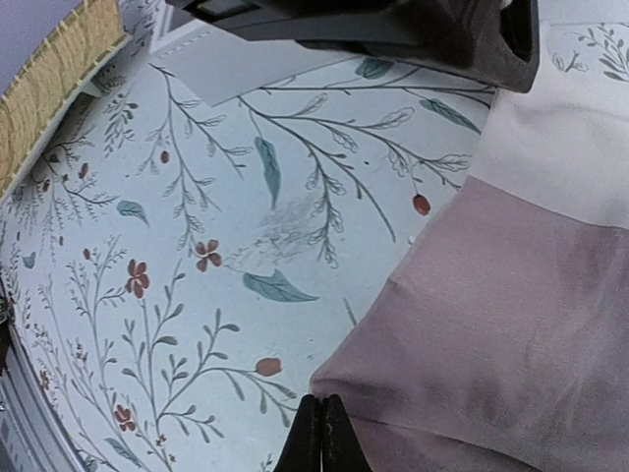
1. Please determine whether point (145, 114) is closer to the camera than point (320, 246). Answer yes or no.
no
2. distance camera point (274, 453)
It's about 5 inches away.
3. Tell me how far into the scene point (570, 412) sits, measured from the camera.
Point (570, 412) sits about 3 inches away.
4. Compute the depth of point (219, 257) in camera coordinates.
Somewhere near 5 inches.
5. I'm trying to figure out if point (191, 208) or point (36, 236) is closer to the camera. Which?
point (191, 208)
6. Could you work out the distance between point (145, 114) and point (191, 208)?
It's about 3 inches.
